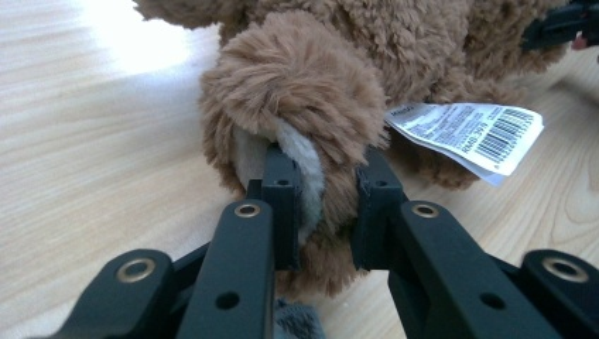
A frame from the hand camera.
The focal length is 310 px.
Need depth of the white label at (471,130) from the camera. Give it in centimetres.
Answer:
Close to 16.7cm.
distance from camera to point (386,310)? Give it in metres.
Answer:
I'd estimate 0.151m.
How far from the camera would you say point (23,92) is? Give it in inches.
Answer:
Close to 7.9in.
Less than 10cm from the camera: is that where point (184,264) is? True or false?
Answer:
True
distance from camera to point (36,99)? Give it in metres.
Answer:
0.198m, roughly.
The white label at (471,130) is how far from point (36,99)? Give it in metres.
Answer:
Close to 0.268m.
